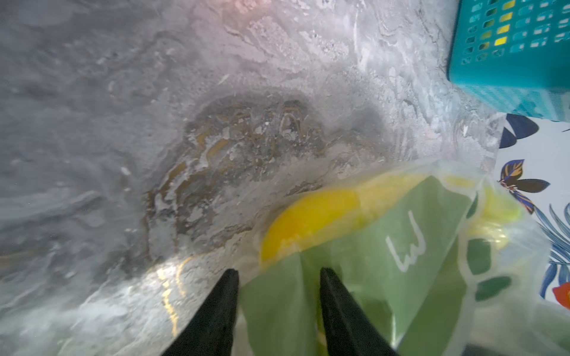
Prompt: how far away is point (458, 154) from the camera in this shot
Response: 13.2 inches

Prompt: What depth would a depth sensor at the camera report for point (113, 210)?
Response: 3.4 inches

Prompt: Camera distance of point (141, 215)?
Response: 3.7 inches

